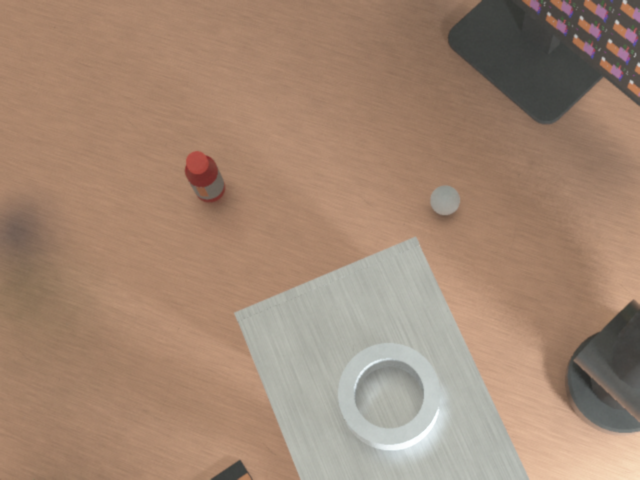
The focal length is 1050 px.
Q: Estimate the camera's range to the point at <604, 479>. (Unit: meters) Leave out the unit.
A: 1.41
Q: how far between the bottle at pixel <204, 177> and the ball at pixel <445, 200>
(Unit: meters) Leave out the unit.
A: 0.35
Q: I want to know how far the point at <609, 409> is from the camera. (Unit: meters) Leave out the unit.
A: 1.40
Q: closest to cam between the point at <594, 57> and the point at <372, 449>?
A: point at <372, 449>
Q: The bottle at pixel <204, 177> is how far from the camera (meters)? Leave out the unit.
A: 1.49
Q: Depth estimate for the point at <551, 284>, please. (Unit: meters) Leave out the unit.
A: 1.49
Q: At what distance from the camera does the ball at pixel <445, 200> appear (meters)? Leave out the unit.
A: 1.50
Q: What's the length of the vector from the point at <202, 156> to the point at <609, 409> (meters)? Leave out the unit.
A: 0.65
